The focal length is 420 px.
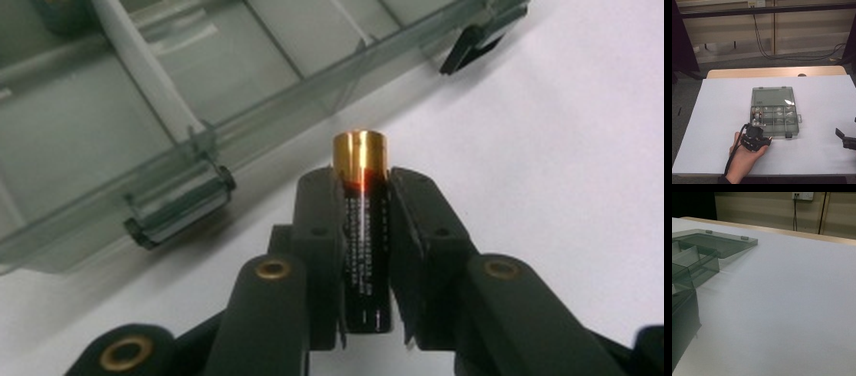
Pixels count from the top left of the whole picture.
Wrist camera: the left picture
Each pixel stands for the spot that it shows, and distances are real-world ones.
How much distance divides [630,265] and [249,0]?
0.17 metres

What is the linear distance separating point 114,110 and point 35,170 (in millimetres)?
28

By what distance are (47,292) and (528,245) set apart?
0.496 ft

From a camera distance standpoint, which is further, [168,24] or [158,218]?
[168,24]

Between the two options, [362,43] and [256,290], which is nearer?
[256,290]

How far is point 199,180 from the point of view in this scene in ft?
0.31

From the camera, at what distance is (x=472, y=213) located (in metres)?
0.15

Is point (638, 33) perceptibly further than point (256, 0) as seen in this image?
Yes

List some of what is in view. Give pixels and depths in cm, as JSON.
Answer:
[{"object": "battery", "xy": [360, 226], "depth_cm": 9.5}]

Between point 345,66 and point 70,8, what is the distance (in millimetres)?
82

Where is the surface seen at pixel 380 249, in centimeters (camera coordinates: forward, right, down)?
(9.3, 1.1, 1.4)

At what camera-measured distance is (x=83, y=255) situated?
108 mm

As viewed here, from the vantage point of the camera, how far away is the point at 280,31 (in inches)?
5.53

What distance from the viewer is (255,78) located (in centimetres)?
14.1

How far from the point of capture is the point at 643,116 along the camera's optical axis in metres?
0.18

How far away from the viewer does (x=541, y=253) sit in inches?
5.92

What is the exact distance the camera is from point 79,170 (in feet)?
0.39

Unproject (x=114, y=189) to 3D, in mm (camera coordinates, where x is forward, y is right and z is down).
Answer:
(83, -44, 0)
